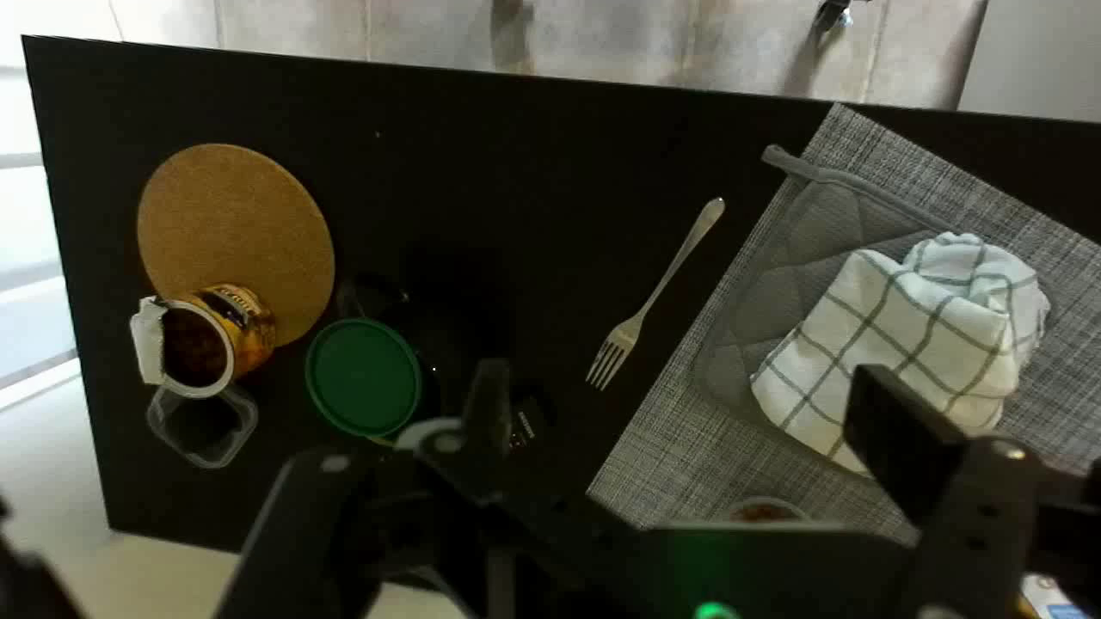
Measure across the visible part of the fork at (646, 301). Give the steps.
Actual size ≈ 18.7 cm
Edges: (591, 385), (717, 197)
Size in the image = √((717 - 591)² + (385 - 197)²) = 226 px
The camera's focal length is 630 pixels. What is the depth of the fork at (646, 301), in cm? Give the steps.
Depth = focal length × actual size / size in the image = 630 × 18.7 / 226 = 52.1 cm
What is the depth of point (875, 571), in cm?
8.7
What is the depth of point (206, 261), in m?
0.573
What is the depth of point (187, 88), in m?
0.523
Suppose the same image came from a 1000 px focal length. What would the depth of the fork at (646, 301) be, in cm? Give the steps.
Depth = focal length × actual size / size in the image = 1000 × 18.7 / 226 = 82.7 cm
